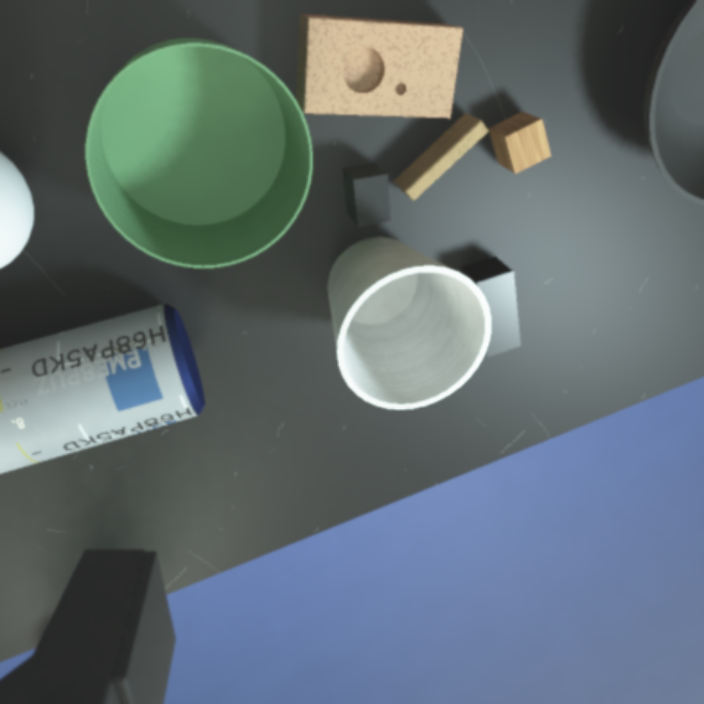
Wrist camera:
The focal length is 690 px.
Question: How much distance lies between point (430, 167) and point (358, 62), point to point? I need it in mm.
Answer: 69 mm

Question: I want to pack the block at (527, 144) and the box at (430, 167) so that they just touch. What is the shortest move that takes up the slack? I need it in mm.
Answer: 11 mm

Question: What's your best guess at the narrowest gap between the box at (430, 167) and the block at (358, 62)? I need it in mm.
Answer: 14 mm

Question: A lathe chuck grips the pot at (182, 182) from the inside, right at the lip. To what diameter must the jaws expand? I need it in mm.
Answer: 102 mm

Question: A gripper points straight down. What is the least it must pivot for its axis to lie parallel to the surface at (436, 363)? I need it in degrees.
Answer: 10°

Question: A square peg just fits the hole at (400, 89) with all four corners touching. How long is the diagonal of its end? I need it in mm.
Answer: 6 mm

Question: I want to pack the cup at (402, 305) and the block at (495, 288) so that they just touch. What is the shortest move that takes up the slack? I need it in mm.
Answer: 23 mm

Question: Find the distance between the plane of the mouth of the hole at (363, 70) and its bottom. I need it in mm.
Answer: 8 mm

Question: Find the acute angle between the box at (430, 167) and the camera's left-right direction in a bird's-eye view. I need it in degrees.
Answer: 41°

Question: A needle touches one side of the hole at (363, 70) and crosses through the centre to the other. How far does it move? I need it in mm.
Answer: 22 mm

